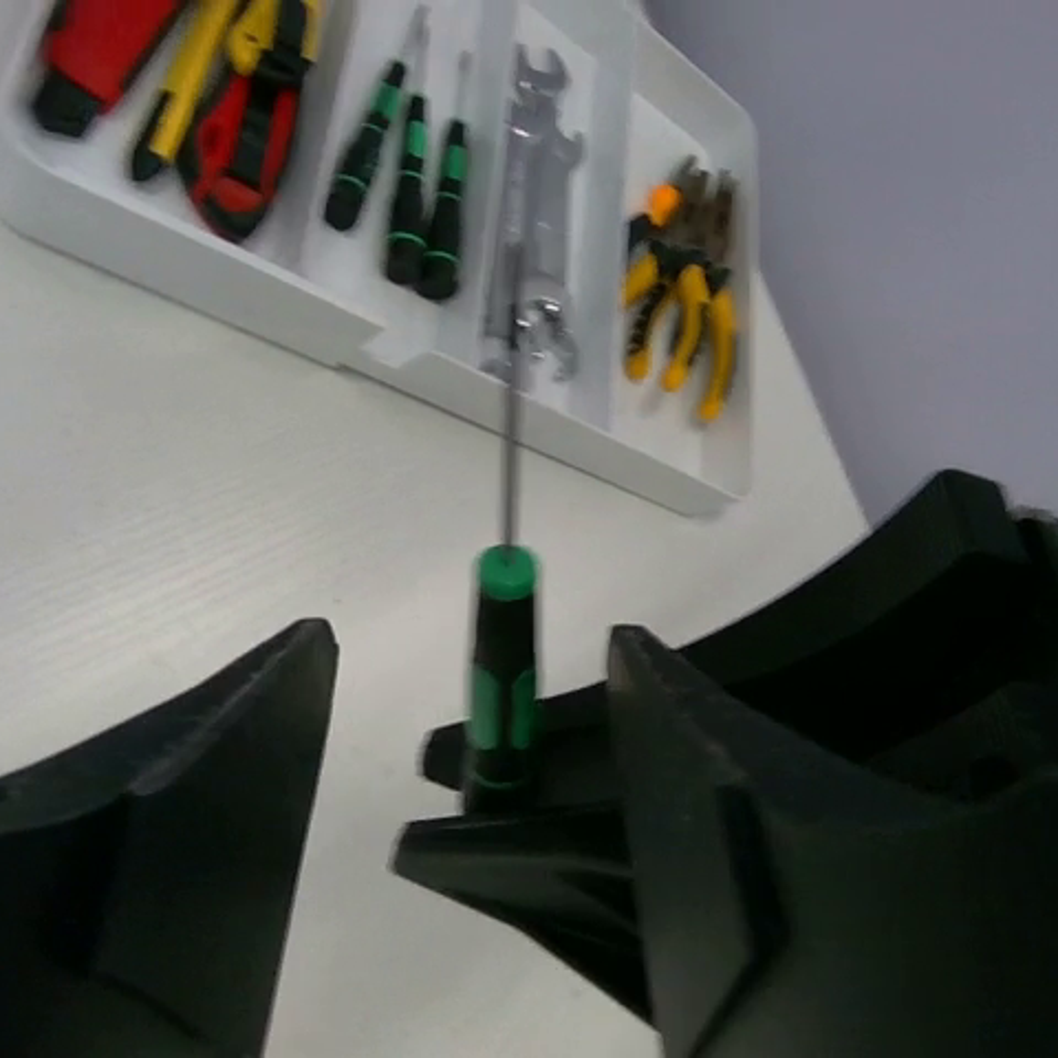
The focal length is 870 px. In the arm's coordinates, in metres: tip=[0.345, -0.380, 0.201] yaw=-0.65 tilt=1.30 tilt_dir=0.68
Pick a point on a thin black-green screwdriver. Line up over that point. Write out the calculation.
Thin black-green screwdriver: pixel (499, 776)
Going straight down, the gripper lands at: (470, 641)
Error right in the image ≈ 0.017 m
Error up in the image ≈ -0.021 m
Image right, in the arm's axes = (cos(yaw), sin(yaw)) = (cos(-0.65), sin(-0.65)) = (0.796, -0.605)
Image up, in the arm's axes = (-sin(yaw), cos(yaw)) = (0.605, 0.796)
Move = error right × image right + error up × image up = 0.017 × (0.796, -0.605) + (-0.021) × (0.605, 0.796) = (0.001, -0.027) m
Target = tip + move = (0.345, -0.380) + (0.001, -0.027) = (0.346, -0.407) m
Distance to move = √(0.001² + (-0.027)²) = 0.027 m
Lined up to begin with (within 0.02 m)? 0.027 ≥ 0.02, so no
